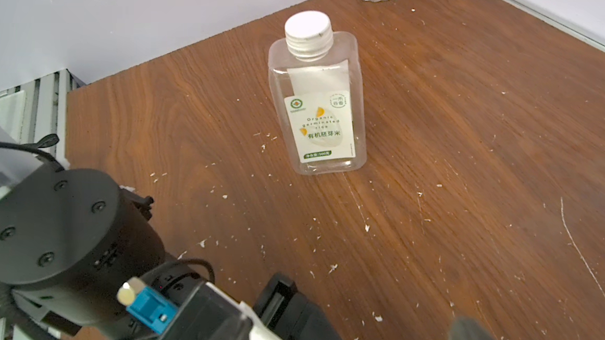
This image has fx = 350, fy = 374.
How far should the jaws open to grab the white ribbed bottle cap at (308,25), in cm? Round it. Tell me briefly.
The white ribbed bottle cap at (308,25): about 4 cm.
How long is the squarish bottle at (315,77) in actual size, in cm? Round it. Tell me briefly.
16 cm or so.
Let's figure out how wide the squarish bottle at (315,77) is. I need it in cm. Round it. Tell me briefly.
Approximately 8 cm.
